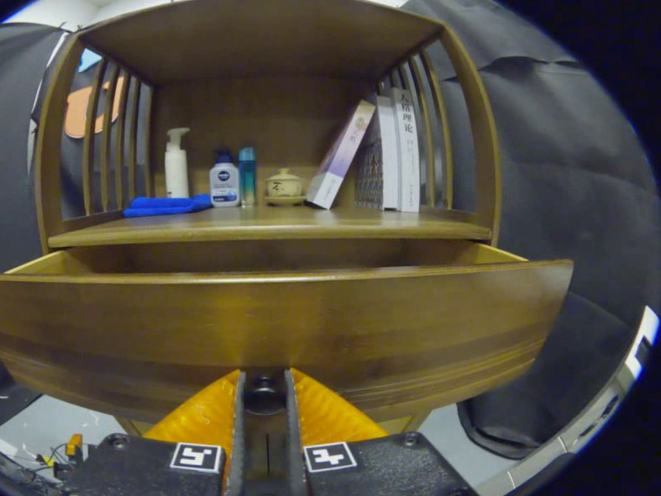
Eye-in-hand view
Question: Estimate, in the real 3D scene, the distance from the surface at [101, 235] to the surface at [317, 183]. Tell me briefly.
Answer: Around 366 mm, point to point.

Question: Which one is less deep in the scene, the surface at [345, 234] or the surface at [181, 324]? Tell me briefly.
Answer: the surface at [181, 324]

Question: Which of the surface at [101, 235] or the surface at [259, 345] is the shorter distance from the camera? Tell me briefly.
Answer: the surface at [259, 345]

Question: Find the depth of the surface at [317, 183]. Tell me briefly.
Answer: Approximately 479 mm.

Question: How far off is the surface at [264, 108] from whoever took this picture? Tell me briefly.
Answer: Close to 508 mm.

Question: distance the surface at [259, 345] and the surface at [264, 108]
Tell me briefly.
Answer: approx 568 mm

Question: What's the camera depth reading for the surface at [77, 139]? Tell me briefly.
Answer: About 576 mm from the camera.

